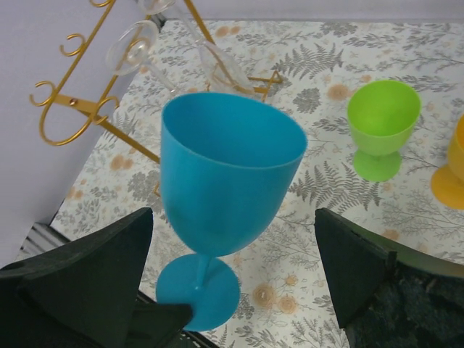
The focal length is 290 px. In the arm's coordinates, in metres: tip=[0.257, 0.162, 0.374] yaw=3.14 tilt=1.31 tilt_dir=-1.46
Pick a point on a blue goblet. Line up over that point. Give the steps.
Blue goblet: at (233, 150)
Going straight down, the gripper lands at: (233, 212)
Gap right in the image ≈ -0.013 m
Gap up in the image ≈ 0.056 m
Image right, in the arm's axes = (cos(yaw), sin(yaw)) = (cos(3.14), sin(3.14)) = (-1.000, 0.002)
Image up, in the arm's axes = (-sin(yaw), cos(yaw)) = (-0.002, -1.000)
Move = gap right × image right + gap up × image up = -0.013 × (-1.000, 0.002) + 0.056 × (-0.002, -1.000) = (0.013, -0.056) m
Goal = tip + move = (0.257, 0.162) + (0.013, -0.056) = (0.270, 0.106) m
Distance to move = √(0.013² + (-0.056)²) = 0.057 m
Lined up to begin with (within 0.02 m)? 0.057 ≥ 0.02, so no
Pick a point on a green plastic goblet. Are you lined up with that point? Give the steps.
Green plastic goblet: at (384, 110)
Going straight down, the gripper lands at: (233, 212)
Gap right in the image ≈ 0.121 m
Gap up in the image ≈ 0.199 m
Image right, in the arm's axes = (cos(yaw), sin(yaw)) = (cos(3.14), sin(3.14)) = (-1.000, 0.002)
Image up, in the arm's axes = (-sin(yaw), cos(yaw)) = (-0.002, -1.000)
Move = gap right × image right + gap up × image up = 0.121 × (-1.000, 0.002) + 0.199 × (-0.002, -1.000) = (-0.121, -0.199) m
Goal = tip + move = (0.257, 0.162) + (-0.121, -0.199) = (0.136, -0.037) m
Distance to move = √((-0.121)² + (-0.199)²) = 0.233 m
Lined up (within 0.02 m)? 0.233 ≥ 0.02, so no
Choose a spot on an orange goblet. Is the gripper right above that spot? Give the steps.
Orange goblet: at (446, 184)
Going straight down, the gripper lands at: (233, 212)
Gap right in the image ≈ 0.199 m
Gap up in the image ≈ 0.121 m
Image right, in the arm's axes = (cos(yaw), sin(yaw)) = (cos(3.14), sin(3.14)) = (-1.000, 0.002)
Image up, in the arm's axes = (-sin(yaw), cos(yaw)) = (-0.002, -1.000)
Move = gap right × image right + gap up × image up = 0.199 × (-1.000, 0.002) + 0.121 × (-0.002, -1.000) = (-0.199, -0.121) m
Goal = tip + move = (0.257, 0.162) + (-0.199, -0.121) = (0.058, 0.041) m
Distance to move = √((-0.199)² + (-0.121)²) = 0.233 m
Lined up (within 0.02 m)? 0.233 ≥ 0.02, so no
